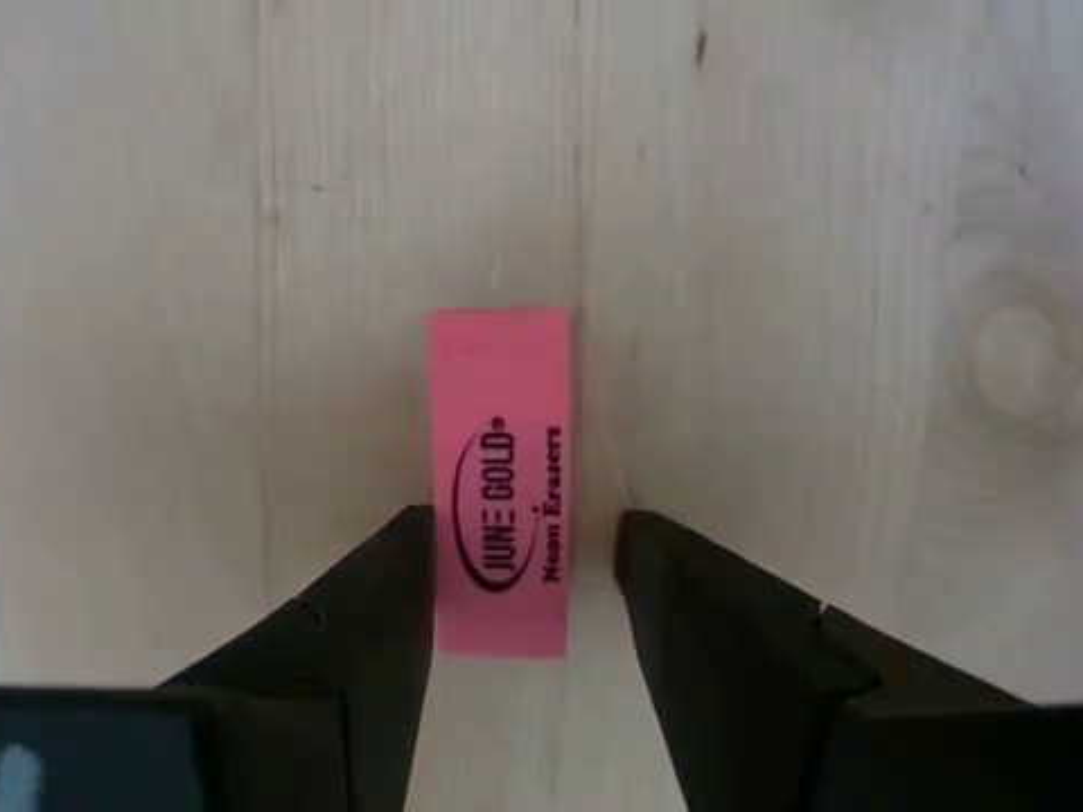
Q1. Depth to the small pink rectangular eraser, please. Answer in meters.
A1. 0.092

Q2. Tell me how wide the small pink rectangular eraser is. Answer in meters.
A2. 0.017

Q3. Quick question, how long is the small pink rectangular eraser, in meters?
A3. 0.044

